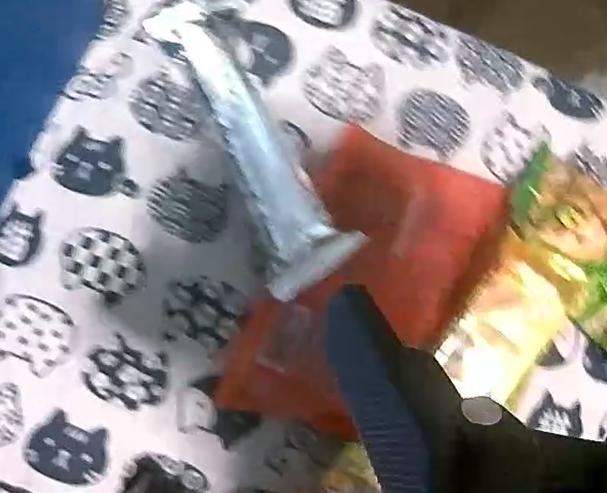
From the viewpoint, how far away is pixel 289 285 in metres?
0.258

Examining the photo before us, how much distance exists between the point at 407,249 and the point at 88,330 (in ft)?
0.501

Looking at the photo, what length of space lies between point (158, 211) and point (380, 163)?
0.365 feet

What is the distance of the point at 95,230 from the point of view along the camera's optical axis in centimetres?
26.2

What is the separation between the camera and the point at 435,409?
0.279 ft

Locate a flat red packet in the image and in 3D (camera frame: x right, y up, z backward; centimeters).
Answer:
(404,234), at (4.7, 0.4, -26.6)

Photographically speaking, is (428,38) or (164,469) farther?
(428,38)

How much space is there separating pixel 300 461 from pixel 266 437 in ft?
0.070

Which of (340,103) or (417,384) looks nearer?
(417,384)

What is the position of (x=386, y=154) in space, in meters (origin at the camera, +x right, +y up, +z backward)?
(0.042, 0.044, -0.285)

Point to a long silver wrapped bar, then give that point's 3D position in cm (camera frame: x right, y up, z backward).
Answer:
[253,149], at (-2.2, 4.4, -25.7)

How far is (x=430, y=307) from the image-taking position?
25.8 centimetres

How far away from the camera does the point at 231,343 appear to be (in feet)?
0.910

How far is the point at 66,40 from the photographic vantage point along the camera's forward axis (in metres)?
0.262

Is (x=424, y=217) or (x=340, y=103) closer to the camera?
(x=424, y=217)

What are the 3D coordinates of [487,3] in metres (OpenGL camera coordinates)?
(0.178, 0.208, -0.479)

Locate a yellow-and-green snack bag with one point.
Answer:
(592, 281)

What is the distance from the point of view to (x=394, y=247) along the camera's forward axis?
0.868ft

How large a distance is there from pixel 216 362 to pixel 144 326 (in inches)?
1.54

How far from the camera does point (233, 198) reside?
11.22 inches
